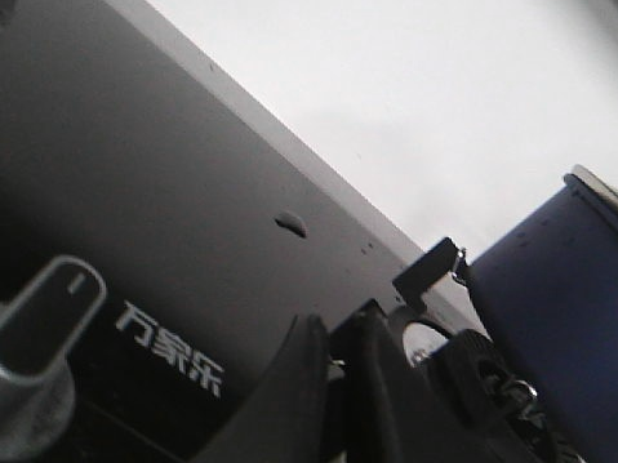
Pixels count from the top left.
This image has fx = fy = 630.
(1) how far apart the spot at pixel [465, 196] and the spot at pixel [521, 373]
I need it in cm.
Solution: Roughly 31.6 cm.
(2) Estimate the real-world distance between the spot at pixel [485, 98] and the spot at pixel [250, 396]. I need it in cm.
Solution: Roughly 52.6 cm.
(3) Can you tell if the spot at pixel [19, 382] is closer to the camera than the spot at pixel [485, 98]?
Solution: Yep.
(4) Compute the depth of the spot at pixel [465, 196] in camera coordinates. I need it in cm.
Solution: Roughly 60.8 cm.
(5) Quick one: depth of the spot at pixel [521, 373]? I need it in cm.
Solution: Roughly 31.2 cm.
